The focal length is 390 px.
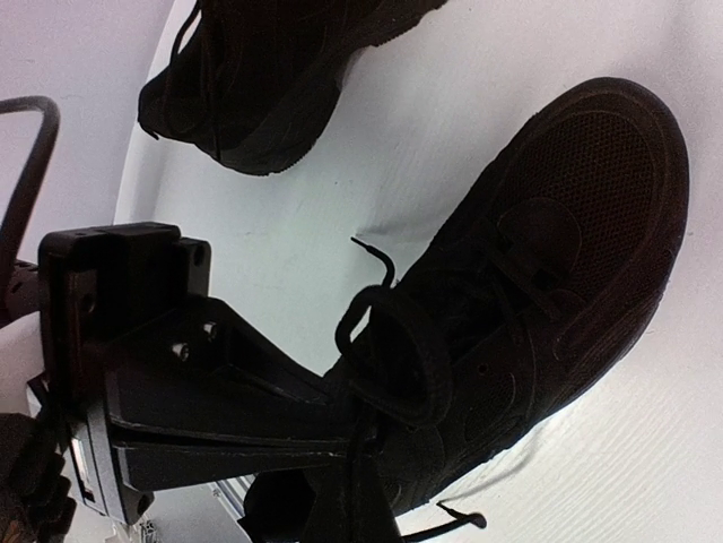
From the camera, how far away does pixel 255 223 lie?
1.048 ft

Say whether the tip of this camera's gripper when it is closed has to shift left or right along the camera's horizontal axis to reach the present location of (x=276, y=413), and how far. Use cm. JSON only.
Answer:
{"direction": "left", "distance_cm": 2.4}

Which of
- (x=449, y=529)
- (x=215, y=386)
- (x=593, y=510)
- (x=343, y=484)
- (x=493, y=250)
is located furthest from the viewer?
(x=449, y=529)

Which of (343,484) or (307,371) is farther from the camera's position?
(307,371)

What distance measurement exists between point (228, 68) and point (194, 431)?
18.3 centimetres

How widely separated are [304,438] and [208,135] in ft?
0.605

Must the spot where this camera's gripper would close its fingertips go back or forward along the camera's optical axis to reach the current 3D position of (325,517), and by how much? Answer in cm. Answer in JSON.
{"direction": "back", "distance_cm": 2.8}

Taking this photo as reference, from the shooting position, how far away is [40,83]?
0.365m

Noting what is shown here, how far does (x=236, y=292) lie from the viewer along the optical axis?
1.131 ft

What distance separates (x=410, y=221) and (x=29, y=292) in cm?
19.7

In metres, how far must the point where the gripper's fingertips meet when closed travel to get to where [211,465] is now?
0.044

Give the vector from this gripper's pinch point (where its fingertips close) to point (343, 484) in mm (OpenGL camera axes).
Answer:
(-4, 5, 17)

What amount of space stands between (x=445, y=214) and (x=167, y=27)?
0.494m

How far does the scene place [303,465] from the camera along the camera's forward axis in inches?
4.17

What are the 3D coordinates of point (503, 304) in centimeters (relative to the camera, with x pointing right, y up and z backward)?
(5.0, -1.1, -12.2)

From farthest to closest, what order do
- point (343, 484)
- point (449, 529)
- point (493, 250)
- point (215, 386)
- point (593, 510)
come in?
point (449, 529)
point (593, 510)
point (493, 250)
point (215, 386)
point (343, 484)

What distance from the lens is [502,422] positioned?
5.23 inches

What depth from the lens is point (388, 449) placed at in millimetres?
125

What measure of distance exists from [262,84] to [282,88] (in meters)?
0.015

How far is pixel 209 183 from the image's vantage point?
363 millimetres

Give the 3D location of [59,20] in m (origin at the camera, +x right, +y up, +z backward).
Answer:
(-0.387, 0.331, -0.334)

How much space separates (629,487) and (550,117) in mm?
192

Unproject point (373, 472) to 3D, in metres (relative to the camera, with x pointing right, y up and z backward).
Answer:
(0.005, -0.046, -0.082)

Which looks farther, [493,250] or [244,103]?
[244,103]

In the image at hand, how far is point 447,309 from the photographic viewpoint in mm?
133

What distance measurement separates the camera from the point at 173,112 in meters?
0.196

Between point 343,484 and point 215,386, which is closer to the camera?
point 343,484
